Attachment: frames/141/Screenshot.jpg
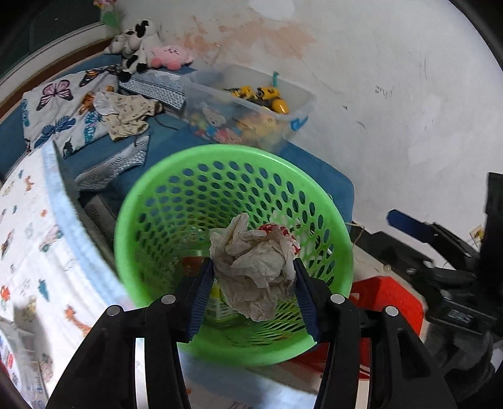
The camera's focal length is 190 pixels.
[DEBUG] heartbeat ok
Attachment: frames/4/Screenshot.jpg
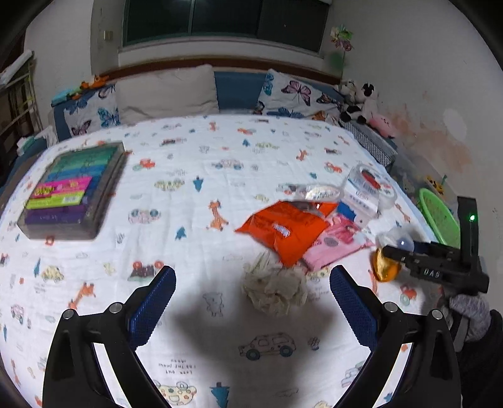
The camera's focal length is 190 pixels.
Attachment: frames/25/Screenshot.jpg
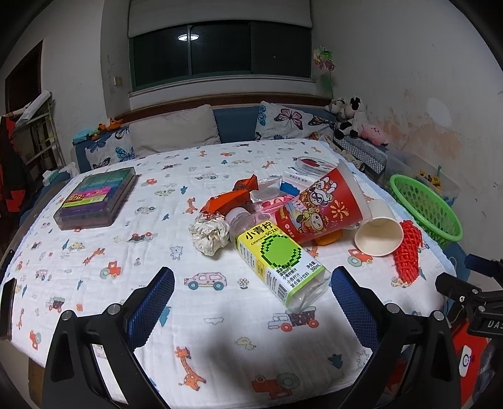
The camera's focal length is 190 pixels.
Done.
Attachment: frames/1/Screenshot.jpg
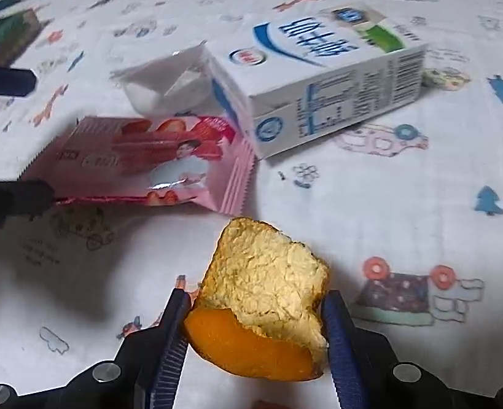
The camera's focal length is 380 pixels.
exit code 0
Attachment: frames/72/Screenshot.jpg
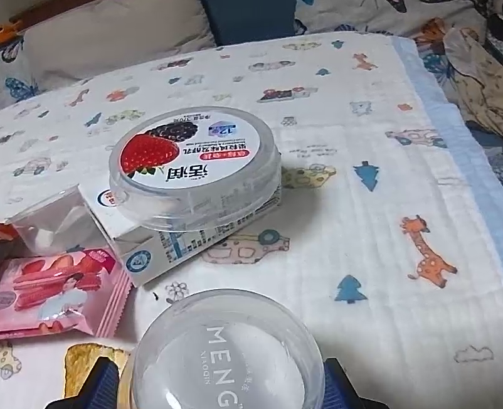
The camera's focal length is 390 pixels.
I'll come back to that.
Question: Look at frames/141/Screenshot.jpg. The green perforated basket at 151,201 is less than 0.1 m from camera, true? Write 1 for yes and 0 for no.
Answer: 0

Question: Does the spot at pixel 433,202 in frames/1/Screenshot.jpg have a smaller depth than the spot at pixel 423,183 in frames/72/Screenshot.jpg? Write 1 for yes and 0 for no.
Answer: 1

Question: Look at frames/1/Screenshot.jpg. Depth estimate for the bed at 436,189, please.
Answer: 0.168 m

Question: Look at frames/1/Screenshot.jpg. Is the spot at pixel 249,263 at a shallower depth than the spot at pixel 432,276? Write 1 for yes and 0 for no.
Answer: 1

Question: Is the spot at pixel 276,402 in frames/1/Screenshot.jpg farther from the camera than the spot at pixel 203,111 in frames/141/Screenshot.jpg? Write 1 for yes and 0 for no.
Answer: 0

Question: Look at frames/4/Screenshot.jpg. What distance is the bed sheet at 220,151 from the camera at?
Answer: 0.361 m

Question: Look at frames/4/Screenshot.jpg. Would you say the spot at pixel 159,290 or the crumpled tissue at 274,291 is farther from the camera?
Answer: the crumpled tissue at 274,291

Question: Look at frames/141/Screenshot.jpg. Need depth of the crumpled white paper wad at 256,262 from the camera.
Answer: 0.103 m

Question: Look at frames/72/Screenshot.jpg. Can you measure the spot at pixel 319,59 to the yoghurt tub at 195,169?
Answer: 0.321 m

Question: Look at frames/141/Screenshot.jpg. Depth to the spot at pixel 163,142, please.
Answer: 0.673 m

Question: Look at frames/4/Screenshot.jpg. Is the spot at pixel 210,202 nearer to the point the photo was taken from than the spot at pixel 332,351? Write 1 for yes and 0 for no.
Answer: 0

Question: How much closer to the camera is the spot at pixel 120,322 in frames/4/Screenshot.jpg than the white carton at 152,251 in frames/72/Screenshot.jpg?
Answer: 0.145 m

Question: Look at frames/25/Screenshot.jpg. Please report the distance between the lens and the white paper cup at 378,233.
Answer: 0.248 m

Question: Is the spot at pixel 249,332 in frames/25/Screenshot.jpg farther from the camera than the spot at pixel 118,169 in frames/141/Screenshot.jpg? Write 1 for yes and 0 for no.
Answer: 0

